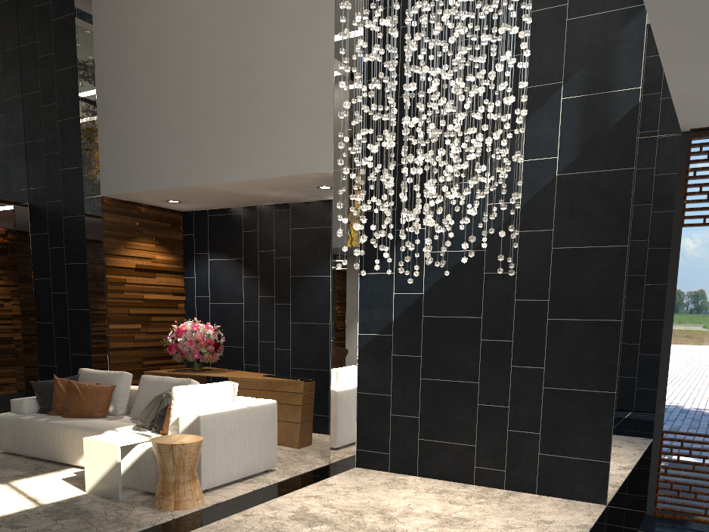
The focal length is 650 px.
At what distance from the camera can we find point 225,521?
4.38 metres

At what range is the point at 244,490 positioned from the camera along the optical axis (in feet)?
17.1

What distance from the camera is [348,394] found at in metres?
6.20

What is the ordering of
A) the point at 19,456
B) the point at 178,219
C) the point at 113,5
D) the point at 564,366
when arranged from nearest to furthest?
1. the point at 564,366
2. the point at 19,456
3. the point at 113,5
4. the point at 178,219

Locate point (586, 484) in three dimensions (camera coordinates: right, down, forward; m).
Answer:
(1.89, 1.73, 5.02)

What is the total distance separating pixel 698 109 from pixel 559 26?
1.47 m

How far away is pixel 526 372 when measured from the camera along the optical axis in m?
5.36

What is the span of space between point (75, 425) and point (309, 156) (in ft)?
11.0

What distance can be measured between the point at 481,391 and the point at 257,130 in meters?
3.42

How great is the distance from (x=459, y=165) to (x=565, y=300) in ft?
5.53

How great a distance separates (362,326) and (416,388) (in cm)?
80

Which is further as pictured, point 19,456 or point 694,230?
point 19,456

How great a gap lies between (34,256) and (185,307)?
196 centimetres

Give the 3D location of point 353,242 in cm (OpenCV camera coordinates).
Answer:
(-1, -20, 629)

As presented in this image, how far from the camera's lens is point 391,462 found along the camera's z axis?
591 centimetres

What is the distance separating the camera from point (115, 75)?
7.98 meters

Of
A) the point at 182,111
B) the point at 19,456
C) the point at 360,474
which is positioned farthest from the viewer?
the point at 182,111

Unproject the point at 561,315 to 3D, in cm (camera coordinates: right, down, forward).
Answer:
(166, 39, 526)

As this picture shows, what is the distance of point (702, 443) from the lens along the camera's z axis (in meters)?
4.56

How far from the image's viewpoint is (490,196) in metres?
5.66

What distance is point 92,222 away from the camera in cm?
813

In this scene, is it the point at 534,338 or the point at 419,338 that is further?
the point at 419,338

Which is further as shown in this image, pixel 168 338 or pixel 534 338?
pixel 168 338
